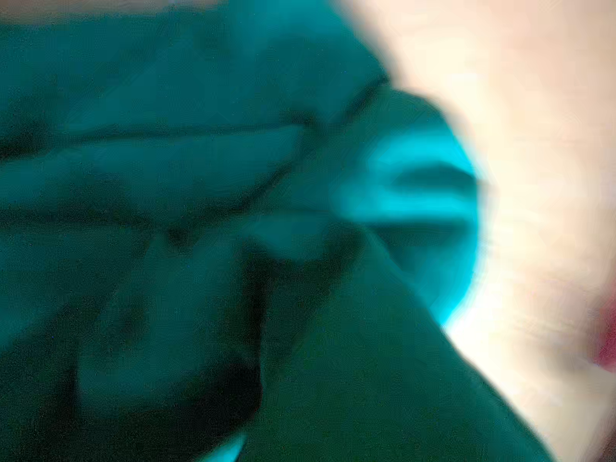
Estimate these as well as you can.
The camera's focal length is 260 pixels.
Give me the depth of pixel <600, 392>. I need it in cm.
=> Roughly 53.9 centimetres.
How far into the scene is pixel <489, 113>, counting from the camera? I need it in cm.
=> Pixel <489, 113> sits about 16.8 centimetres away.
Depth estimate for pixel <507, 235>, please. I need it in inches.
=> About 8.5 inches from the camera.
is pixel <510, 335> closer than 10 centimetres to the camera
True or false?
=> false
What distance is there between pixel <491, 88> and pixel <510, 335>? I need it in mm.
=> They're about 231 millimetres apart.
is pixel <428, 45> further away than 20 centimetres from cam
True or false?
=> false
